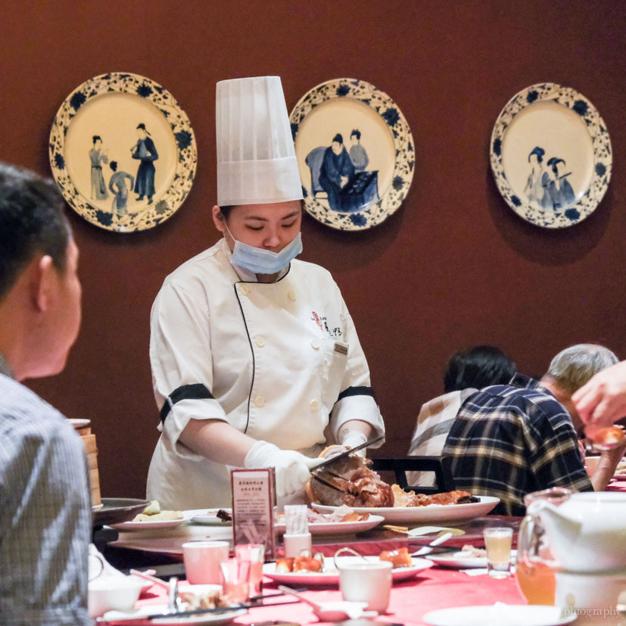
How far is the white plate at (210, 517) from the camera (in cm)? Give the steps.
Opposite edges: (188, 519), (231, 521)
True size across the line of sight: about 8.7 cm
Size in the image = sqrt((231 - 188)^2 + (521 - 519)^2) = 43 px
Focal length: about 2690 px
Distance = focal length * true size / size in the image = 2690 * 8.7 / 43 = 544.3 cm
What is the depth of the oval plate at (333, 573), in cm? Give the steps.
Opposite edges: (263, 573), (429, 568)
True size across the line of sight: about 31.3 cm
Size in the image = sqrt((429 - 263)^2 + (573 - 568)^2) = 166 px
Distance = focal length * true size / size in the image = 2690 * 31.3 / 166 = 507.2 cm
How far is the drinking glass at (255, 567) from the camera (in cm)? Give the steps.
Opposite edges: (249, 543), (249, 597)
True size across the line of sight: about 10.1 cm
Size in the image = 597 - 543 = 54 px
Distance = focal length * true size / size in the image = 2690 * 10.1 / 54 = 503.1 cm
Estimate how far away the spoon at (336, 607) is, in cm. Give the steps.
Opposite edges: (285, 593), (376, 612)
True size across the line of sight: about 16.5 cm
Size in the image = sqrt((376 - 285)^2 + (612 - 593)^2) = 93 px
Distance = focal length * true size / size in the image = 2690 * 16.5 / 93 = 477.3 cm
